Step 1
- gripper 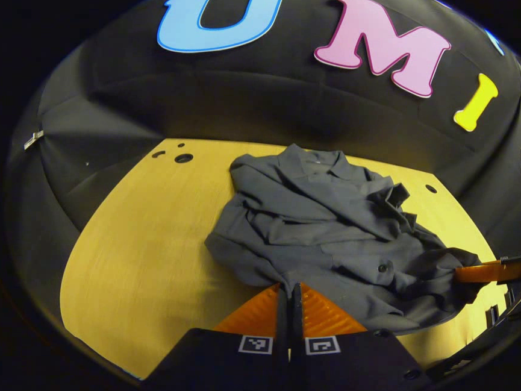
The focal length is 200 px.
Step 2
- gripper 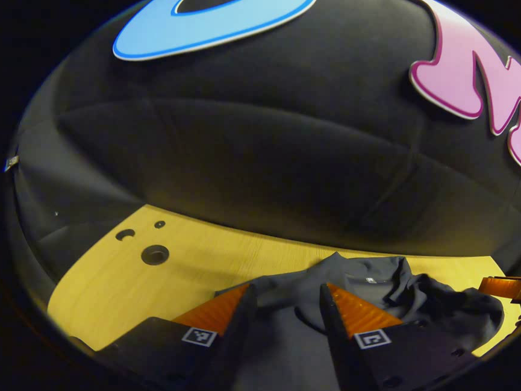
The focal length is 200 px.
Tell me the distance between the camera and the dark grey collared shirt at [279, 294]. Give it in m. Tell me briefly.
0.239 m.
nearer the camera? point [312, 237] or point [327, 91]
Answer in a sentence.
Point [327, 91] is nearer the lens.
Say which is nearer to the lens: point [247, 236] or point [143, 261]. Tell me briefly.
Point [143, 261], by the look of it.
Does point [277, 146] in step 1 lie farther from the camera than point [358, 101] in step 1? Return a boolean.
true
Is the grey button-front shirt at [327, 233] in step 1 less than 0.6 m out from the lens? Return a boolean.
true
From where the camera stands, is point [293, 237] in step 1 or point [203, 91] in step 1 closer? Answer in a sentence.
Point [293, 237] in step 1 is in front.
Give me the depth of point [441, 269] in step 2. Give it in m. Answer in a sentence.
Its depth is about 0.251 m.
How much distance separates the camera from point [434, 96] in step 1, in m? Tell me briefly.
Around 0.294 m.
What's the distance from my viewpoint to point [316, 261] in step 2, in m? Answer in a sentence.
Its depth is about 0.316 m.
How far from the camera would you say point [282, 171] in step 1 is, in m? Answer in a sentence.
It's roughly 0.370 m from the lens.
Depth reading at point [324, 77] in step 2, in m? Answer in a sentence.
The depth is 0.143 m.
